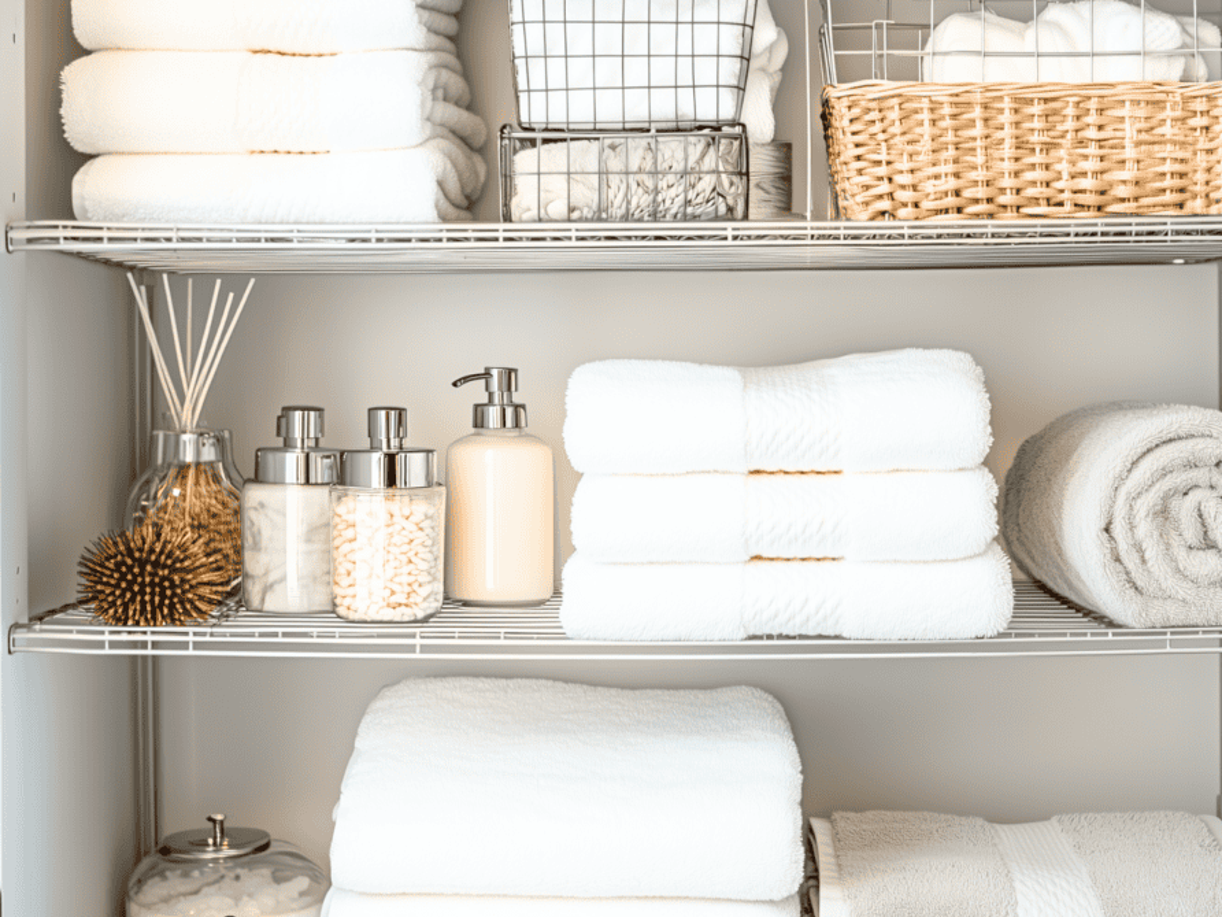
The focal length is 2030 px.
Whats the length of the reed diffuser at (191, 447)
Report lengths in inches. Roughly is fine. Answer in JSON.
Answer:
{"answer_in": 9}
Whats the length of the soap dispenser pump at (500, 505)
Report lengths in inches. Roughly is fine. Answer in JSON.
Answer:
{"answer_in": 7}
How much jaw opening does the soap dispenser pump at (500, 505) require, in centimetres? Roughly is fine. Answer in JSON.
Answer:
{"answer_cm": 8}
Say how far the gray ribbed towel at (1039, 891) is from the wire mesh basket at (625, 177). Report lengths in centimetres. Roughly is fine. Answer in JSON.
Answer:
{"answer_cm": 60}
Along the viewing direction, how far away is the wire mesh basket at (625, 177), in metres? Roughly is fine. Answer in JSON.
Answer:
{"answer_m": 1.47}
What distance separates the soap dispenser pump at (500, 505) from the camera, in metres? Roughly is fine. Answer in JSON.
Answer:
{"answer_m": 1.51}
